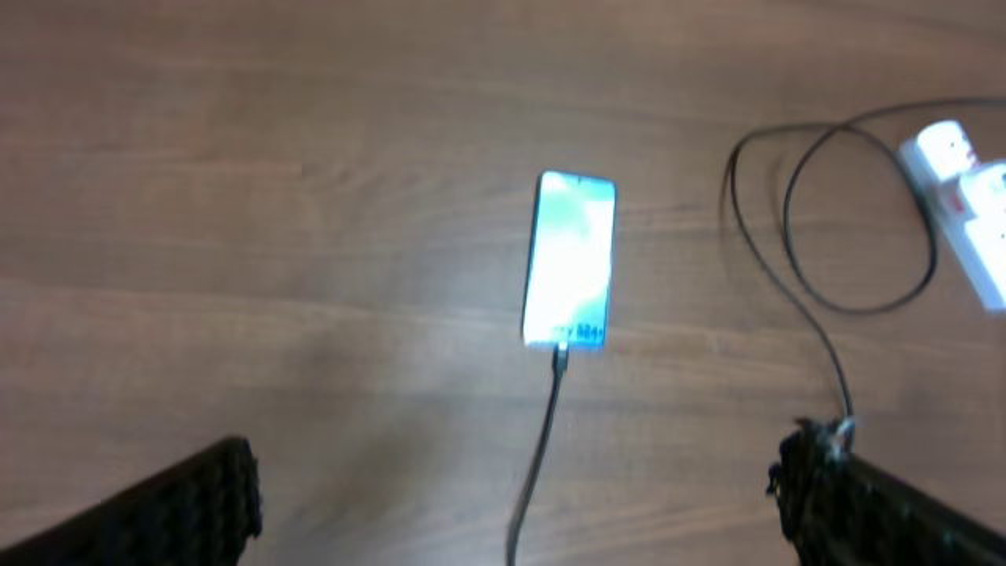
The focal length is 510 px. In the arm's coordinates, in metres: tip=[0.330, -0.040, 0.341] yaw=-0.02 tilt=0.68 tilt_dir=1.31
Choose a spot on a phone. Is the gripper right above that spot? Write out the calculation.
Phone: pixel (568, 293)
Going straight down, the gripper lands at: (422, 403)
Offset right in the picture: about 0.124 m
Offset up in the picture: about 0.098 m
Picture right, in the arm's axes = (cos(yaw), sin(yaw)) = (cos(-0.02), sin(-0.02)) = (1.000, -0.020)
Picture up, in the arm's axes = (-sin(yaw), cos(yaw)) = (0.020, 1.000)
Move = offset right * picture right + offset up * picture up = 0.124 * (1.000, -0.020) + 0.098 * (0.020, 1.000) = (0.126, 0.096) m
Goal = tip + move = (0.330, -0.040) + (0.126, 0.096) = (0.456, 0.056) m
Distance to move = sqrt(0.126^2 + 0.096^2) = 0.158 m
Lined up (within 0.02 m)? 0.158 >= 0.02, so no
